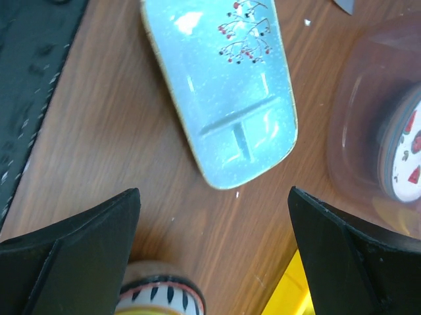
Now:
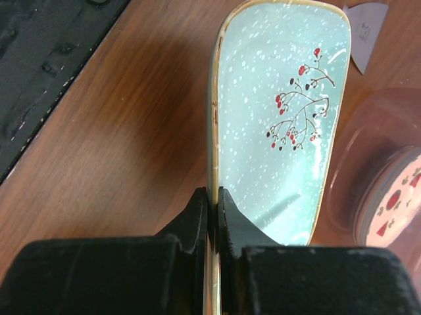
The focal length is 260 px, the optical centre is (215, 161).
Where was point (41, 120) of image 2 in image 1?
[41, 115]
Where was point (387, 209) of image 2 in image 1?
[414, 152]
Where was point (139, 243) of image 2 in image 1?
on the gripper
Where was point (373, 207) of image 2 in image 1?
[392, 150]
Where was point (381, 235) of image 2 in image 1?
[415, 182]
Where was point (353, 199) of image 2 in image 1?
[372, 148]
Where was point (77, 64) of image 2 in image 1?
[59, 61]
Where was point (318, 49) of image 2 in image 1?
out of view
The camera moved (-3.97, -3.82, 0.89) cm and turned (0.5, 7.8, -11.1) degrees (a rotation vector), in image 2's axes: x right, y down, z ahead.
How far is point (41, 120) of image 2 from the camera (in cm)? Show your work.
Same point in image 1: (41, 115)
Lens distortion: small
Corrected for the turn = (41, 115) rotated by (-0.5, -7.8, 11.1) degrees = (-1, 73)
Shift in y = 73 - 120 = -47 px
Pixels from centre = 73 - 161 = -88 px
Depth = (focal length * move down - pixels from centre * move ahead) / shift = (260 * (-3.82) - (-88) * 0.89) / (-47) = (-993.2 - (-78.32)) / (-47) = -914.88 / (-47) = 19.5 cm
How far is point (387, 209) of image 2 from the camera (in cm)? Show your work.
Same point in image 1: (414, 152)
Lens distortion: small
Corrected for the turn = (414, 152) rotated by (-0.5, -7.8, 11.1) degrees = (361, 187)
Shift in x = 361 - 387 = -26 px
Pixels from centre = 361 - 215 = 146 px
Depth = (focal length * move right - pixels from centre * move ahead) / shift = (260 * (-3.97) - 146 * 0.89) / (-26) = (-1032.2 - 129.94) / (-26) = -1162.14 / (-26) = 44.7 cm
